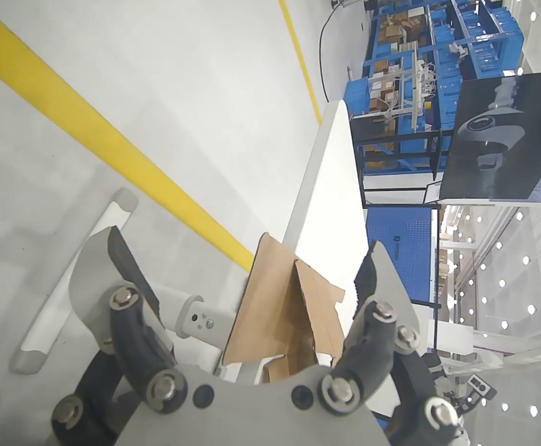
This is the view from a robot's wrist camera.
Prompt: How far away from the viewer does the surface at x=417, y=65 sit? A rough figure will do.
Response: ~8 ft

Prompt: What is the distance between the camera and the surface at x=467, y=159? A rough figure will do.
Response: ~7 ft

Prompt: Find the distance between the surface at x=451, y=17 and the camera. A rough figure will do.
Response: ~13 ft

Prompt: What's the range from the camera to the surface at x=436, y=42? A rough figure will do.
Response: ~12 ft

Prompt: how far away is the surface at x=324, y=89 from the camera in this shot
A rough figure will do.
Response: ~7 ft

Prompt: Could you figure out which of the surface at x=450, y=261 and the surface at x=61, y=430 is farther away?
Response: The surface at x=450, y=261

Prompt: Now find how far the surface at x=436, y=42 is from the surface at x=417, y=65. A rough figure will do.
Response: ~6 ft

